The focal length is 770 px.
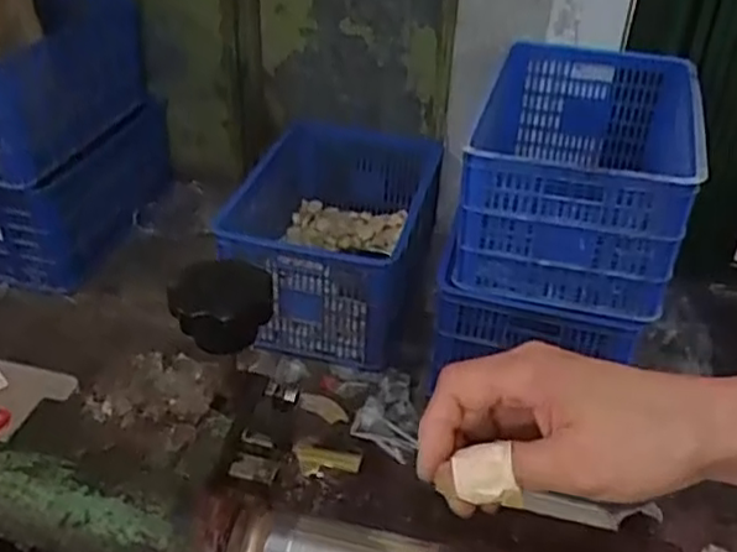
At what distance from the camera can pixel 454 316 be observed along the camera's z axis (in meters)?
1.501

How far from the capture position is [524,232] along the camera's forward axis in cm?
138.4

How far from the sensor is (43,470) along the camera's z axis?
1.003 ft

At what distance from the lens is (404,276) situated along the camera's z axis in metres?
1.591

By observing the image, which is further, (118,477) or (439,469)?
(118,477)

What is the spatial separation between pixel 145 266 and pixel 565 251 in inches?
45.99

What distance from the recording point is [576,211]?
1.330 metres

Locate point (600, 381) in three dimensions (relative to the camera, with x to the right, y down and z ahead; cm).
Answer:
(8.8, 4.0, 29.2)

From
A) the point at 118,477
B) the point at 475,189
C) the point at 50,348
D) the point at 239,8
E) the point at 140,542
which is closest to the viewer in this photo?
the point at 140,542

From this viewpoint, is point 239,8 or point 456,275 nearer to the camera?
point 456,275

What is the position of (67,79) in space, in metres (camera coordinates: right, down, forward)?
(-0.739, -0.481, 1.887)

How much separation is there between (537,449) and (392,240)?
5.812 ft

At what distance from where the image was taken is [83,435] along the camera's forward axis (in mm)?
378

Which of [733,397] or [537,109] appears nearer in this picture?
[733,397]

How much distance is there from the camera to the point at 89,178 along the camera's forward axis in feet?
6.342

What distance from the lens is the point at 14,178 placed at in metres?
1.714

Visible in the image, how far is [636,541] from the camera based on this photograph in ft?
1.113

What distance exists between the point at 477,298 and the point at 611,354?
289 mm

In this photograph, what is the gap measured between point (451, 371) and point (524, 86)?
1.589m

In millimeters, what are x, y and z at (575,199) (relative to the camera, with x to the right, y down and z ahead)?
(353, -129, 1310)

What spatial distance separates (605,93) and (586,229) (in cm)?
54.5

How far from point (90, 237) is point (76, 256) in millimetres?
67

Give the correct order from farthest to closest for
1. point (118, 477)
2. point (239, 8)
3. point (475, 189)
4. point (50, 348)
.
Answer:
point (239, 8), point (50, 348), point (475, 189), point (118, 477)
